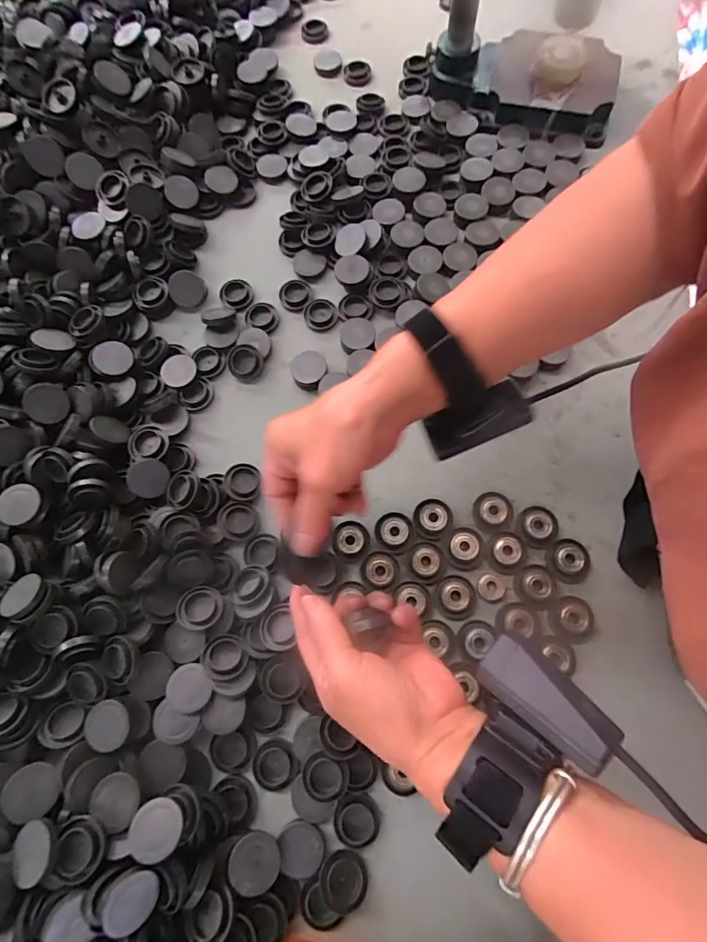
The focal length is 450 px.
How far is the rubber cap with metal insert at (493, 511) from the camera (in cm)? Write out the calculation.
Opposite edges: (472, 511), (513, 511)
Real span ≈ 3.4 cm
Apparent span = 513 - 472 = 41 px
Distance from the camera = focal length × real span / apparent span = 450 × 3.4 / 41 = 37.3 cm
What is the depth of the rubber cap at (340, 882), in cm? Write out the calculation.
Opposite edges: (343, 849), (343, 915)
Real span ≈ 4.4 cm
Apparent span = 915 - 849 = 66 px
Distance from the camera = focal length × real span / apparent span = 450 × 4.4 / 66 = 30.0 cm
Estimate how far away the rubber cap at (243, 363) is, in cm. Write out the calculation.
Opposite edges: (245, 344), (245, 383)
Real span ≈ 3.6 cm
Apparent span = 383 - 344 = 39 px
Distance from the camera = focal length × real span / apparent span = 450 × 3.6 / 39 = 41.5 cm
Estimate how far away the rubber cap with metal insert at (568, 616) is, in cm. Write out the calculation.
Opposite edges: (548, 619), (594, 619)
Real span ≈ 3.6 cm
Apparent span = 594 - 548 = 46 px
Distance from the camera = focal length × real span / apparent span = 450 × 3.6 / 46 = 35.2 cm
